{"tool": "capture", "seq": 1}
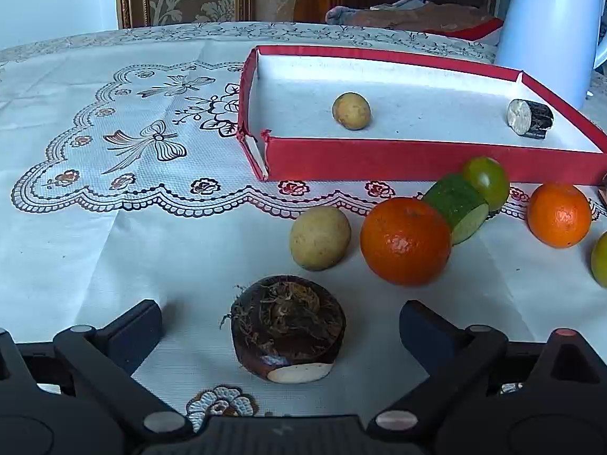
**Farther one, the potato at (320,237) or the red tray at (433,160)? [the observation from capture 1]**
The red tray.

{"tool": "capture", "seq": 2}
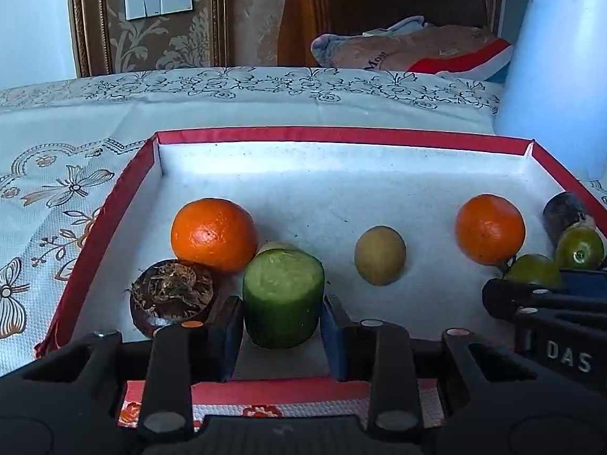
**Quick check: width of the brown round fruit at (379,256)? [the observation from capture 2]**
2.7 cm.

